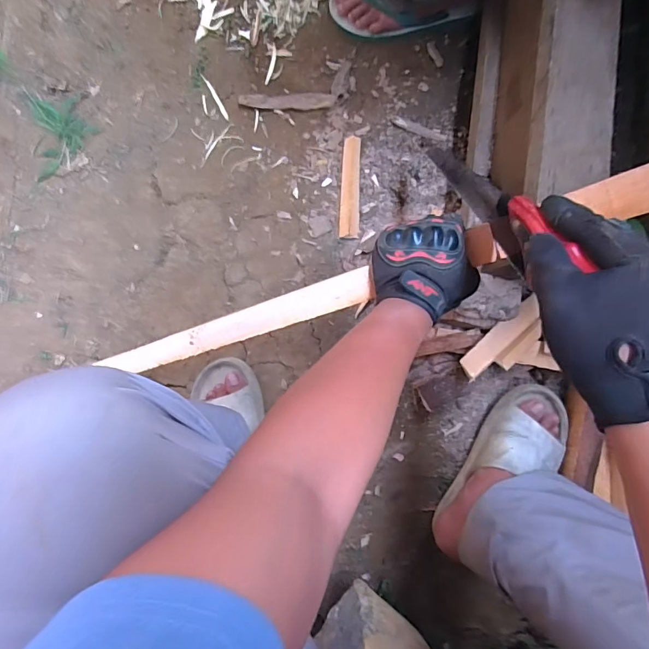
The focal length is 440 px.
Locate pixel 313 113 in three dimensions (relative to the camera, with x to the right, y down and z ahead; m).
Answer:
(-0.020, -0.380, 0.784)

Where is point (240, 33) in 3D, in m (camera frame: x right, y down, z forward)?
(-0.154, -0.531, 0.793)

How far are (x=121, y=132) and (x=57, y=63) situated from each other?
0.18 metres

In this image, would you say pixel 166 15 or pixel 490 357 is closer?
pixel 490 357

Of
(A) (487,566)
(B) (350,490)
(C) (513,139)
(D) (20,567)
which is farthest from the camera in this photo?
(C) (513,139)

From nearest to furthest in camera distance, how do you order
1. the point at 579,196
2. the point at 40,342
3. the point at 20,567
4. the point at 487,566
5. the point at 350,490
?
the point at 20,567 < the point at 350,490 < the point at 579,196 < the point at 487,566 < the point at 40,342

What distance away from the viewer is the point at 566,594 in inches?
17.87

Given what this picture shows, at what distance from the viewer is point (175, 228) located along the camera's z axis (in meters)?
0.78

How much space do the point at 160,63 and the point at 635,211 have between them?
802 millimetres

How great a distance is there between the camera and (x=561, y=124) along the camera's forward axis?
0.54 m

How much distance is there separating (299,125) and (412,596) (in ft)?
2.68

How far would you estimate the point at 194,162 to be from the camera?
2.589ft

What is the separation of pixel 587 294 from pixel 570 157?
0.35 m

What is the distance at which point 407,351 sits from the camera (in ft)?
1.31

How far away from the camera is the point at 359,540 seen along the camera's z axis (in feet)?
2.31

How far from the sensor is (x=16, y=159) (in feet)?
2.58

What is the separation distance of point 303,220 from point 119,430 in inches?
23.08

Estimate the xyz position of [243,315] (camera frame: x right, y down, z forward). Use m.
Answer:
(-0.098, -0.011, 0.531)

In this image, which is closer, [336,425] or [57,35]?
[336,425]

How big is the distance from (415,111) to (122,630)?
82.3 cm

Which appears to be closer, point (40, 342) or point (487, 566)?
point (487, 566)

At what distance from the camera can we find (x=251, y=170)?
2.562 feet

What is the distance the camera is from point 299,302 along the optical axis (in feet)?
1.72
